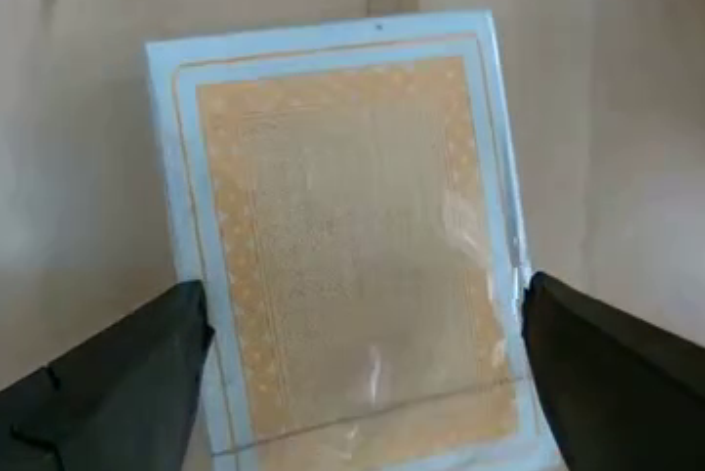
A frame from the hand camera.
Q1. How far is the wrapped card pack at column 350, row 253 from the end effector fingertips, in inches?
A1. 0.6 in

